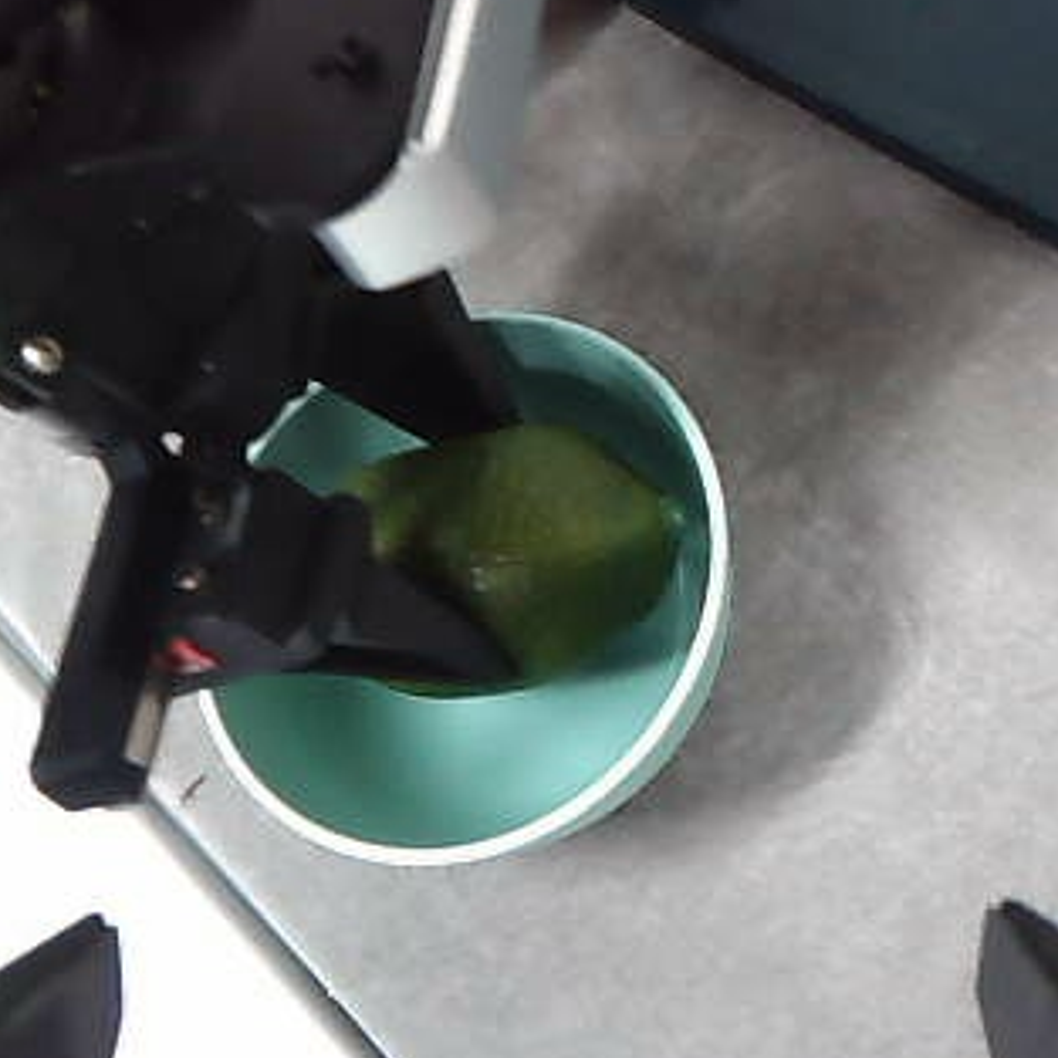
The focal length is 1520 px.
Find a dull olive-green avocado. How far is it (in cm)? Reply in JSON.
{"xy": [518, 525], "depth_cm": 29.5}
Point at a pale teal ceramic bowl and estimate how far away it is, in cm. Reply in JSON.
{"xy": [393, 779], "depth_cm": 34.2}
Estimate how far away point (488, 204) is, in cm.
20.8
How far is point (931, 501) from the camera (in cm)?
34.0
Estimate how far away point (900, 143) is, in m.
0.365
